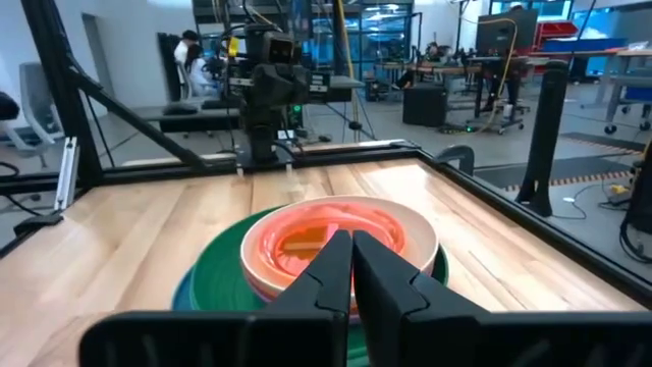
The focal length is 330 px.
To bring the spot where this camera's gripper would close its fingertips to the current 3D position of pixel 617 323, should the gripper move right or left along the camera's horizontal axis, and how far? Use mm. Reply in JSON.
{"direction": "right", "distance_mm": 21}

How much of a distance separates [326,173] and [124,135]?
4.871 metres

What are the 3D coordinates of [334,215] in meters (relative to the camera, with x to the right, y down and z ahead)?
(0.013, 0.036, 0.401)

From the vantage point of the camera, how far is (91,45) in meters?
5.019

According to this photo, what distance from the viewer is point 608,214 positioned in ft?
7.262

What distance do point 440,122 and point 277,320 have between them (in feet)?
17.026

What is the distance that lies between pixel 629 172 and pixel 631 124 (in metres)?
2.141

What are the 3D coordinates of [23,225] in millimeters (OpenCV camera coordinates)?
(-477, 64, 519)

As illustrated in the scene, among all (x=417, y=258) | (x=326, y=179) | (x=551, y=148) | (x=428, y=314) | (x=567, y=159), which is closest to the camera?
(x=428, y=314)

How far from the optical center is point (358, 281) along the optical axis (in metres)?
0.091

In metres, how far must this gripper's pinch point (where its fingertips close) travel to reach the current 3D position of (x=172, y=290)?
0.332

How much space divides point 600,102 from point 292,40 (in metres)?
5.921

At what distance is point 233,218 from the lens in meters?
0.528

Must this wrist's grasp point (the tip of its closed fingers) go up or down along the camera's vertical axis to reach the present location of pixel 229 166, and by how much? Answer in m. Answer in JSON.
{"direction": "up", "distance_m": 0.061}

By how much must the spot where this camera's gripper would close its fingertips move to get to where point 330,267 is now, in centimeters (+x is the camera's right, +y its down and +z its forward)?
(-0.9, 0.0, -3.3)

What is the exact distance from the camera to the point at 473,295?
346mm

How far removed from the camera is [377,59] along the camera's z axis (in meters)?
5.440

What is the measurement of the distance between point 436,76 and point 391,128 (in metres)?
1.266

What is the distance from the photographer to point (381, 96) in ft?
19.052

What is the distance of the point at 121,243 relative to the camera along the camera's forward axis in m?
0.468

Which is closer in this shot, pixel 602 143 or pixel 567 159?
pixel 567 159

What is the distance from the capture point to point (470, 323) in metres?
0.039

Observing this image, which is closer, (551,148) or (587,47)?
(551,148)

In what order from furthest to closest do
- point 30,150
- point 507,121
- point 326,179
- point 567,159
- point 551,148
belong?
point 507,121 → point 567,159 → point 30,150 → point 551,148 → point 326,179

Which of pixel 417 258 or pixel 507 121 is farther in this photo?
pixel 507 121

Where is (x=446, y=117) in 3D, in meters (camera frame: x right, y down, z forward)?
(1.870, -1.036, 5.007)

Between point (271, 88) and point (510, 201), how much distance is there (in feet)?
1.398
